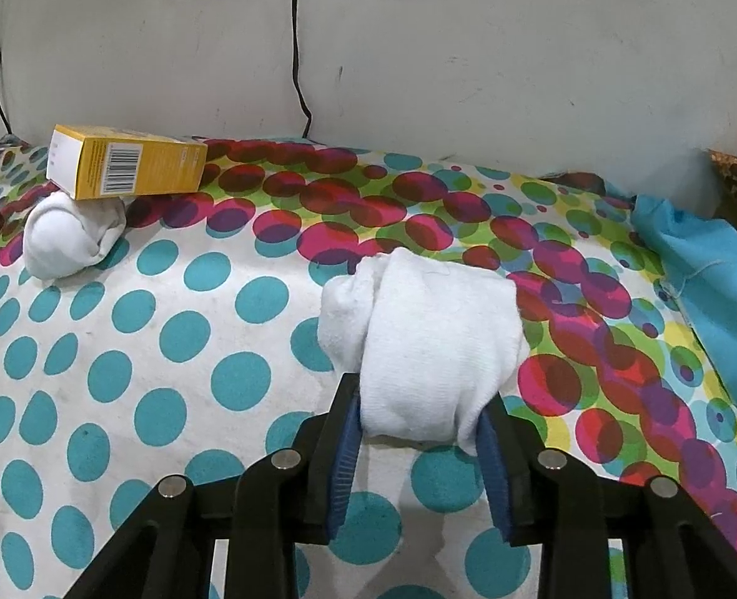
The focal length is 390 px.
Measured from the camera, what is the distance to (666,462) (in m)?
0.125

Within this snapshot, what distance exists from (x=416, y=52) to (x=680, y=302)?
224 mm

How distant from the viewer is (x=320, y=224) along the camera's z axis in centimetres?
21.5

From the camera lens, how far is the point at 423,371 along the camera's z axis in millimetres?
110

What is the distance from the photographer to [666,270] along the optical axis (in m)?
0.195

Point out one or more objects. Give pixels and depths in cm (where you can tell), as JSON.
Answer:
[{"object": "small yellow carton", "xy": [126, 168]}, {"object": "rolled white sock", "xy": [435, 340], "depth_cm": 11.3}]

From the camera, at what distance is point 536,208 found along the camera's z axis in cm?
24.4

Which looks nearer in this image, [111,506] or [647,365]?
[111,506]

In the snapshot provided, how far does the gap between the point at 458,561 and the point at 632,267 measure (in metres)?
0.205

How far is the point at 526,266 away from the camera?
0.674 feet

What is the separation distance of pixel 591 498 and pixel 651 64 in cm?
32.2

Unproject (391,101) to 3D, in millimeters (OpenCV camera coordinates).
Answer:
(12, -121, 215)

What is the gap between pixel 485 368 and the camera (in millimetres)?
109

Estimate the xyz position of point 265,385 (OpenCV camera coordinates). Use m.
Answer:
(-0.042, 0.034, 0.150)

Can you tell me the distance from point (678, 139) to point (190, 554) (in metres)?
0.424

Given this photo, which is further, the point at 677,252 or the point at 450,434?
the point at 677,252

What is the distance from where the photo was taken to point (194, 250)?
0.644ft

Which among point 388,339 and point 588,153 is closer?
point 388,339
